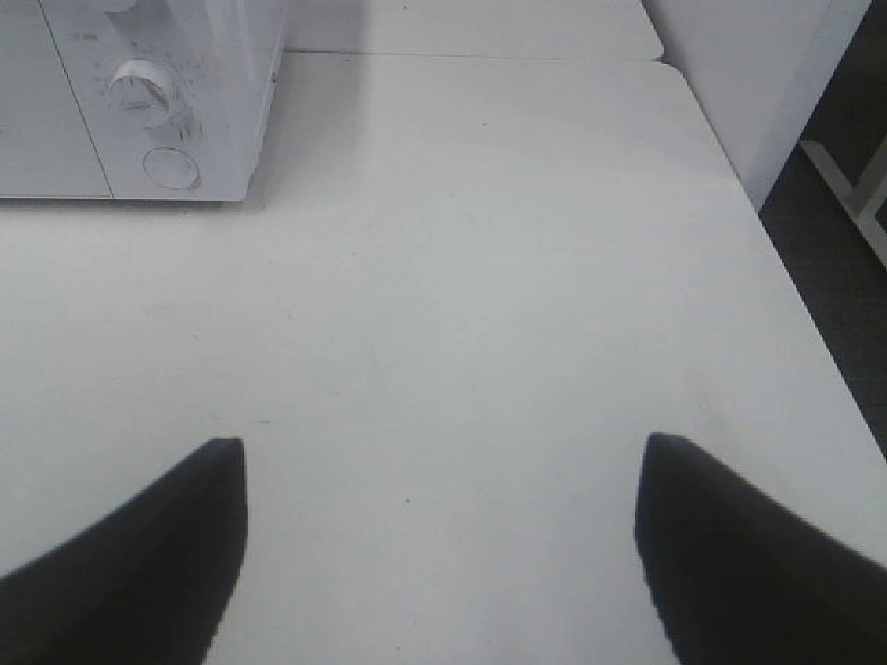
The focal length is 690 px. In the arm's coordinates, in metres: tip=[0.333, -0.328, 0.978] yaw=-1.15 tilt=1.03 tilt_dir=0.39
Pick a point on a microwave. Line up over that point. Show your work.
Microwave: at (133, 100)
Where the gripper would land: below the picture
Gap right in the picture ≈ -0.175 m
Gap up in the picture ≈ 0.309 m
Picture right, in the arm's axes = (cos(yaw), sin(yaw)) = (cos(-1.15), sin(-1.15)) = (0.408, -0.913)
Picture up, in the arm's axes = (-sin(yaw), cos(yaw)) = (0.913, 0.408)
Move = gap right · picture right + gap up · picture up = -0.175 · (0.408, -0.913) + 0.309 · (0.913, 0.408) = (0.211, 0.286) m
New position = tip + move = (0.333, -0.328) + (0.211, 0.286) = (0.544, -0.042) m
Distance to move = √(0.211² + 0.286²) = 0.355 m
Lined up to begin with (within 0.02 m)? 0.355 ≥ 0.02, so no
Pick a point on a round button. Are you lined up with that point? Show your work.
Round button: at (171, 166)
Where the gripper would land: below the picture
Gap right in the picture ≈ -0.169 m
Gap up in the picture ≈ 0.322 m
Picture right, in the arm's axes = (cos(yaw), sin(yaw)) = (cos(-1.15), sin(-1.15)) = (0.408, -0.913)
Picture up, in the arm's axes = (-sin(yaw), cos(yaw)) = (0.913, 0.408)
Move = gap right · picture right + gap up · picture up = -0.169 · (0.408, -0.913) + 0.322 · (0.913, 0.408) = (0.225, 0.286) m
New position = tip + move = (0.333, -0.328) + (0.225, 0.286) = (0.558, -0.042) m
Distance to move = √(0.225² + 0.286²) = 0.364 m
Lined up (within 0.02 m)? 0.364 ≥ 0.02, so no
